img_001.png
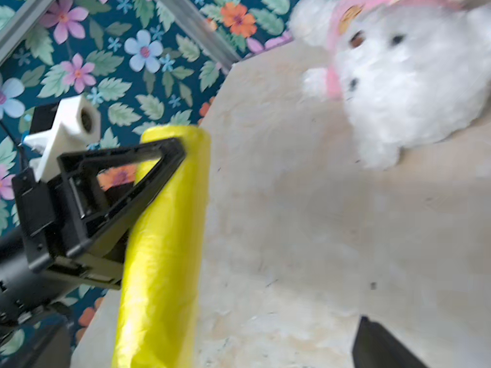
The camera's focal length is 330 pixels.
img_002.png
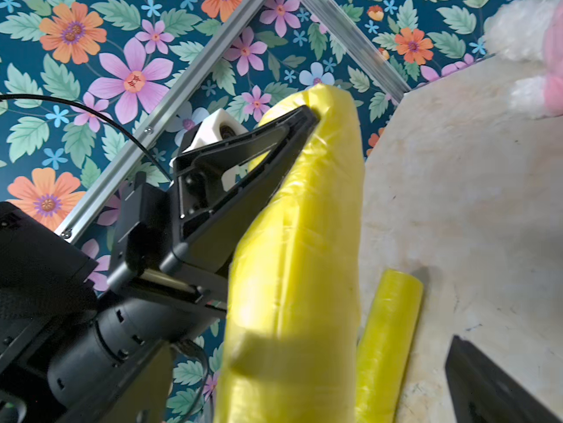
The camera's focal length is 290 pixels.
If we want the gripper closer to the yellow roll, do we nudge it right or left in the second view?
right
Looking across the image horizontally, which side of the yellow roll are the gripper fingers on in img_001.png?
right
